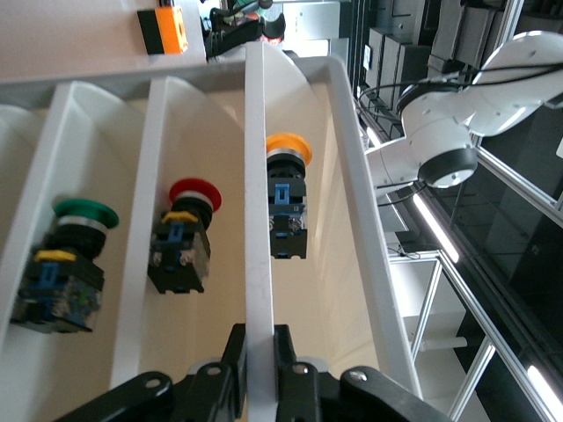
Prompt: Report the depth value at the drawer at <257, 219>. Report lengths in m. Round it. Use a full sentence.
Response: The camera is separated from the drawer at <257, 219> by 0.17 m.

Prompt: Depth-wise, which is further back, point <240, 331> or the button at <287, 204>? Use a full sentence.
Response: Of point <240, 331> and the button at <287, 204>, the one with the larger depth is the button at <287, 204>.

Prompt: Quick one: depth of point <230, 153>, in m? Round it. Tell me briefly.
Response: Looking through the camera, point <230, 153> is about 0.30 m away.

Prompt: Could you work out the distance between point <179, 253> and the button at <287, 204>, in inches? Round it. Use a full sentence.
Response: The actual distance between point <179, 253> and the button at <287, 204> is close to 3 in.

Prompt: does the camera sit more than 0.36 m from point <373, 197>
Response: No

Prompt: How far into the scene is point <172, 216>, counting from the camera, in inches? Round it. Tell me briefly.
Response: Point <172, 216> appears at a camera distance of 9 in.

